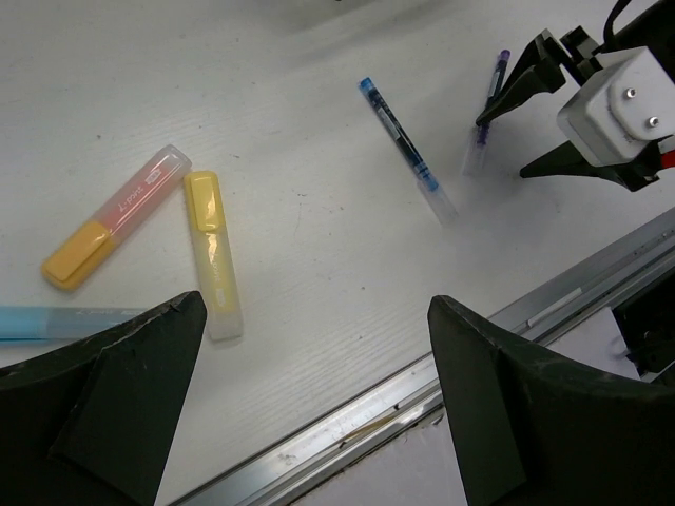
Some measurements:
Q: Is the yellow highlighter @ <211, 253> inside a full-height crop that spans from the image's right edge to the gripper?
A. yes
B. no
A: B. no
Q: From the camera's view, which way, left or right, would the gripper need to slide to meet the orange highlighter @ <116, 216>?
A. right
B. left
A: B. left
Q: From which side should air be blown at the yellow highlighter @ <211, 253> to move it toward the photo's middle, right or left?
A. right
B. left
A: B. left
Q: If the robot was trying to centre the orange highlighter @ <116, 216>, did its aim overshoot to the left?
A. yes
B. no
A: B. no
